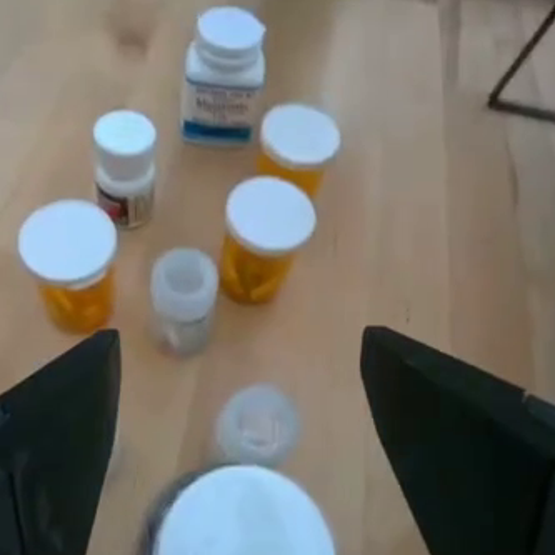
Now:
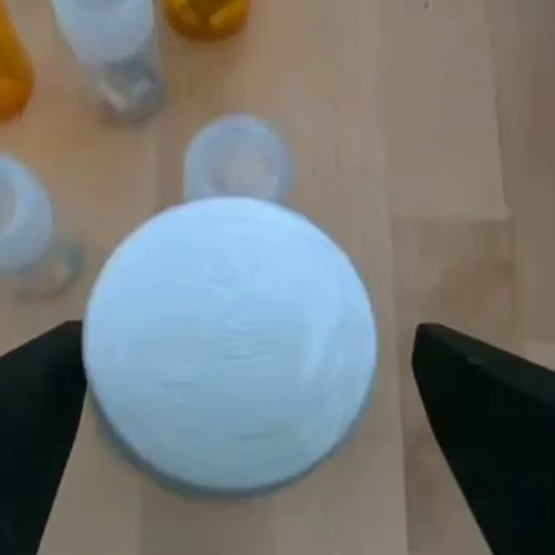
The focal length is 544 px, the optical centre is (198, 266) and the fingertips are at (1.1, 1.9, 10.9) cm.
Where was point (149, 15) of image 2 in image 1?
[212, 298]
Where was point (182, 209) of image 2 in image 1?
[216, 472]
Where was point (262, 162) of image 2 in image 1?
[273, 412]
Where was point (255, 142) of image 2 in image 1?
[272, 406]
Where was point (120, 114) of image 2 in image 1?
[174, 350]
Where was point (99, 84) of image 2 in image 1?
[165, 328]
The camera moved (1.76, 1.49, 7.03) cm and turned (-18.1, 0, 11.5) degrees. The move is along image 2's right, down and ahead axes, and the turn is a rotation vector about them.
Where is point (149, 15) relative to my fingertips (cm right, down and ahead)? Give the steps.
Same point in image 1: (212, 298)
Lens distortion: small
With the camera's turn undone = (212, 298) rotated by (18.1, 0, -11.5) degrees = (201, 121)
Shift in y = 121 - 15 = 106 px
Pixels from centre = 121 - 266 = -145 px
Depth = (focal length * move down - pixels from centre * move ahead) / shift = (544 * 1.49 - (-145) * 7.03) / 106 = (810.56 - (-1019.35)) / 106 = 1829.91 / 106 = 17.3 cm
Right of the camera = (x - centre x) * depth / focal length = (149 - 198) * 17.3 / 544 = -1.6 cm
Down from the camera = (y - centre y) * depth / focal length = (15 - 266) * 17.3 / 544 = -8.0 cm
Offset = (right, down, depth) - fingertips = (-1.6, -8.0, 17.3) - (1.1, 1.9, 10.9) = (-2.7, -9.9, 6.4) cm
Between the fingers? no
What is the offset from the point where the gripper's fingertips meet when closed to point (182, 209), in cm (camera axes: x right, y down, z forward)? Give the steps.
Same point in image 1: (216, 472)
Lens distortion: small
With the camera's turn undone = (216, 472) rotated by (18.1, 0, -11.5) degrees = (236, 285)
Shift in y = 285 - 209 = 76 px
Pixels from centre = 285 - 266 = 19 px
Depth = (focal length * move down - pixels from centre * move ahead) / shift = (544 * 1.49 - 19 * 7.03) / 76 = (810.56 - 133.57) / 76 = 676.99 / 76 = 8.9 cm
Right of the camera = (x - centre x) * depth / focal length = (182 - 198) * 8.9 / 544 = -0.3 cm
Down from the camera = (y - centre y) * depth / focal length = (209 - 266) * 8.9 / 544 = -0.9 cm
Offset = (right, down, depth) - fingertips = (-0.3, -0.9, 8.9) - (1.1, 1.9, 10.9) = (-1.4, -2.8, -2.0) cm
Between the fingers? no
